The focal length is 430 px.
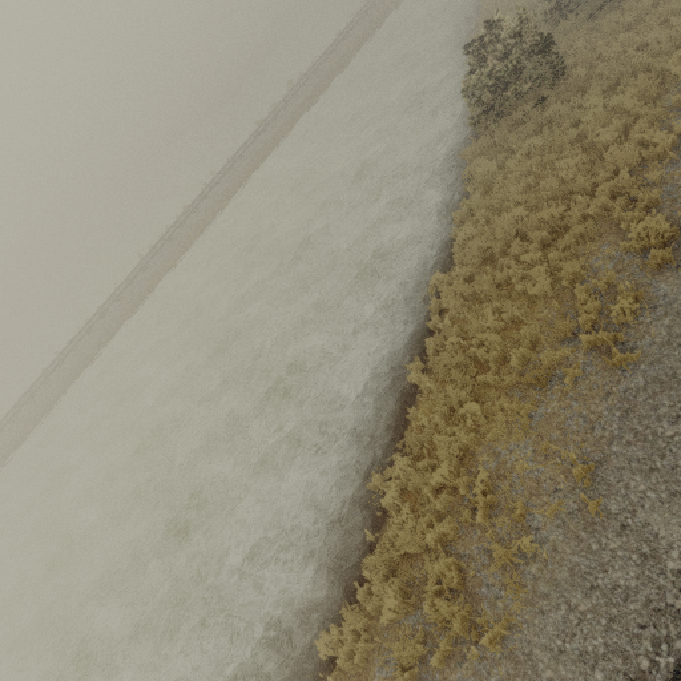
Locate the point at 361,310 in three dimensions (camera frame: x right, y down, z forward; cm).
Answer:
(63, -105, 1416)

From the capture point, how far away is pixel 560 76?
45.8 feet

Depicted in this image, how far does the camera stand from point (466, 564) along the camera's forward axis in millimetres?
7943

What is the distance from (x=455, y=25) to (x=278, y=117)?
14.3m

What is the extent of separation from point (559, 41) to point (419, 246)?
959 centimetres

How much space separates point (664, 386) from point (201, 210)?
29050 mm

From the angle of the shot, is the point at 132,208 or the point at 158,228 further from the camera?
the point at 132,208

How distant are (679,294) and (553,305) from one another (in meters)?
2.07

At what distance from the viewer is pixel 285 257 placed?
64.6ft

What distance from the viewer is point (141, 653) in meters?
11.6

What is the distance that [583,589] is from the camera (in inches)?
271

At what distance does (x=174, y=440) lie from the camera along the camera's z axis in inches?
647

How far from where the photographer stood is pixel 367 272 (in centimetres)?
1520

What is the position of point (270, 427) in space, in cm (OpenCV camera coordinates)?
(-226, 270, 1361)

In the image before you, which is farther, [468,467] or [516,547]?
[468,467]

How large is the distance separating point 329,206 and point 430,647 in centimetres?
1714

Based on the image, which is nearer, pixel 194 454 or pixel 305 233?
pixel 194 454

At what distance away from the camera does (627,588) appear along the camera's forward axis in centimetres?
664

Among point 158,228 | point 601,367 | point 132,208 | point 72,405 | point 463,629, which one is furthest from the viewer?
point 132,208

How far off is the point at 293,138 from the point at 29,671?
100ft

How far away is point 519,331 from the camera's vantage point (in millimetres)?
10093

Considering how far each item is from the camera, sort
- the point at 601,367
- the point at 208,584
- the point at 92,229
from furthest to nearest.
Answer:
the point at 92,229, the point at 208,584, the point at 601,367
